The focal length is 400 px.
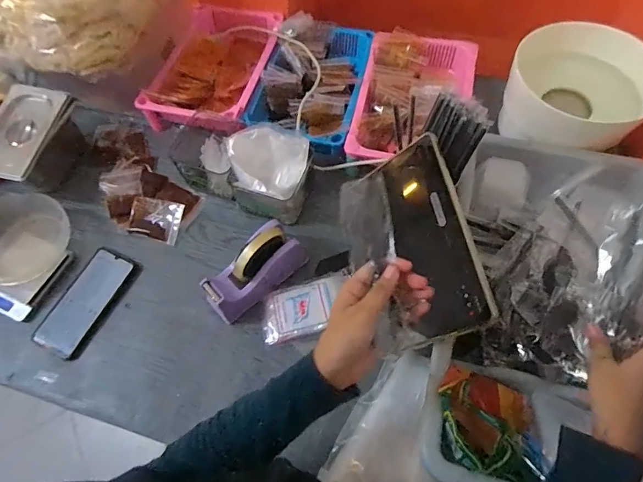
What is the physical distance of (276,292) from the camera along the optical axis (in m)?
0.616

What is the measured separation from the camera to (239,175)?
63.9 centimetres

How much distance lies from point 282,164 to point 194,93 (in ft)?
0.918

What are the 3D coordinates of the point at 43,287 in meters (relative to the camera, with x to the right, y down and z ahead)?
(-0.445, 0.075, 0.644)

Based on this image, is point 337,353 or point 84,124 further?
point 84,124

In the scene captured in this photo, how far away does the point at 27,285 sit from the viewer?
0.634 metres

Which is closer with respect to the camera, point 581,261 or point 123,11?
point 581,261

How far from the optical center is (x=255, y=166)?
2.086 feet

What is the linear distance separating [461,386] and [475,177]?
1.043 feet

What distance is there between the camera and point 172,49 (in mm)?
813

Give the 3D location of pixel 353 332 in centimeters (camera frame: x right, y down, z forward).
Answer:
(2.7, 7.8, 34.1)

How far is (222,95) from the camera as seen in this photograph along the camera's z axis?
2.544ft

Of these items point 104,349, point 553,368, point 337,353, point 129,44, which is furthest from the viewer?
point 129,44

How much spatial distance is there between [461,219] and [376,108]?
337mm

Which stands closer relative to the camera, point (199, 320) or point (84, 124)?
point (199, 320)

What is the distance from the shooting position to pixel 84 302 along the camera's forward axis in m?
0.631

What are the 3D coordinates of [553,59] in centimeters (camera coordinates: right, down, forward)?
(38.8, -30.5, 67.3)

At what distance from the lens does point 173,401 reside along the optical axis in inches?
23.09

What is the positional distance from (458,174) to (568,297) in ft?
0.690

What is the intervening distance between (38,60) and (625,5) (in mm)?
1110

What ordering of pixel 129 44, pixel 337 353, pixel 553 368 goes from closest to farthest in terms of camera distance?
1. pixel 337 353
2. pixel 553 368
3. pixel 129 44

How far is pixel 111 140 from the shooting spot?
0.806 m

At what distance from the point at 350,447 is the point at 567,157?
552 mm
